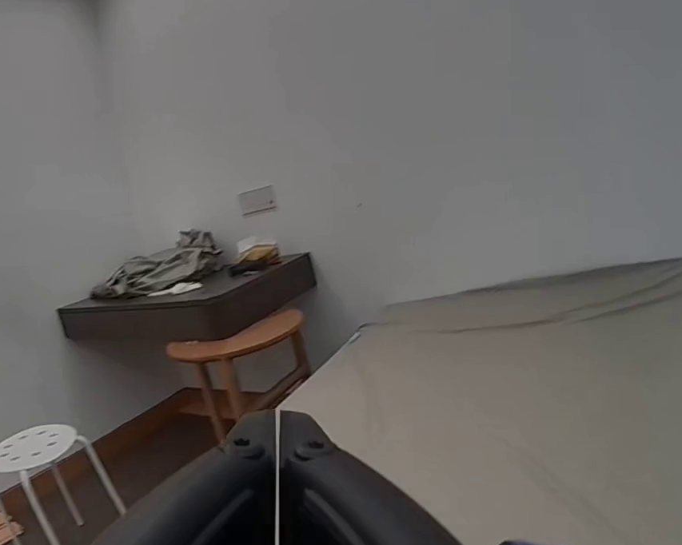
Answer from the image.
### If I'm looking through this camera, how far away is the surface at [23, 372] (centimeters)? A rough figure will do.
155 cm

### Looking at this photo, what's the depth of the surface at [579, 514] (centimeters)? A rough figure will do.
51 cm

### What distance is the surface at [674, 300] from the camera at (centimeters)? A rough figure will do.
101 cm

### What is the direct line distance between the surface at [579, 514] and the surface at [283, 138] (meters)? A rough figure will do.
1.58 m

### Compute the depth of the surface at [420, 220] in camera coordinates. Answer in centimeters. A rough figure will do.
160 cm

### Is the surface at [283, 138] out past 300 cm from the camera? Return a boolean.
False

